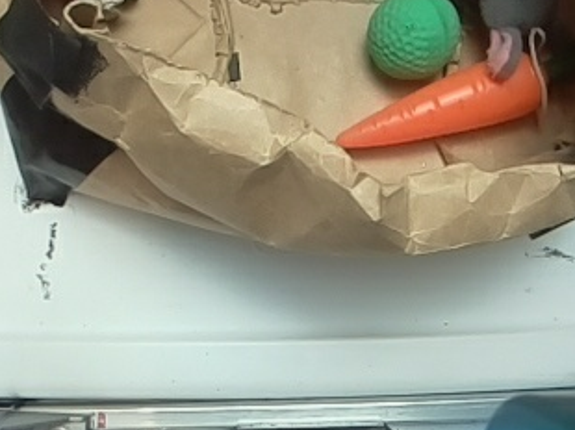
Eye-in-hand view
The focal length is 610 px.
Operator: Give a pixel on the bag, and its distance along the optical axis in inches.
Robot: (221,145), 7.6 inches
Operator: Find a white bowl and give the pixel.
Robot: I can't spot any white bowl.
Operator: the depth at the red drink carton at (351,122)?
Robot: The camera can't see the red drink carton from here.
